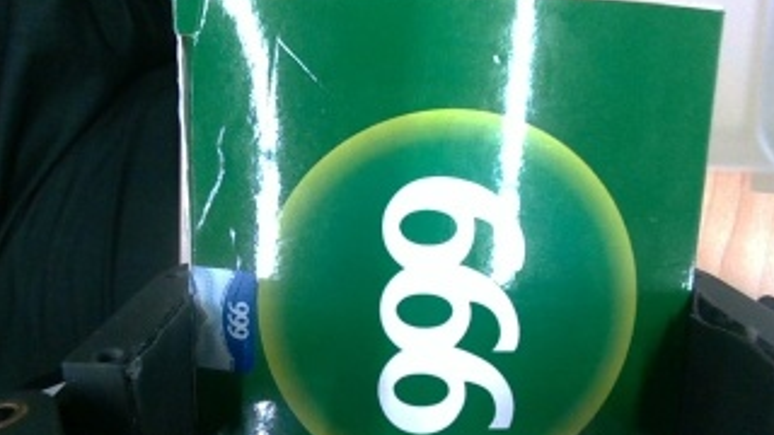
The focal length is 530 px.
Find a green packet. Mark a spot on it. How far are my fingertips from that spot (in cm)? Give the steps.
Where the fingertips would meet: at (425, 288), depth ≈ 11.2 cm
Green packet: at (446, 141), depth ≈ 7.0 cm
Ahead = object depth - fingertip depth = 7.0 - 11.2 = -4.2 cm
Right of the fingertips ≈ 0.0 cm
Down from the fingertips ≈ -2.2 cm
Distance = sqrt(ahead^2 + right^2 + down^2) = sqrt((-4.2)^2 + 0.0^2 + (-2.2)^2) = 4.7 cm
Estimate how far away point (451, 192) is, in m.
0.07
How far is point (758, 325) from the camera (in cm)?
7.1
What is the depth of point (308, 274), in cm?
7.3
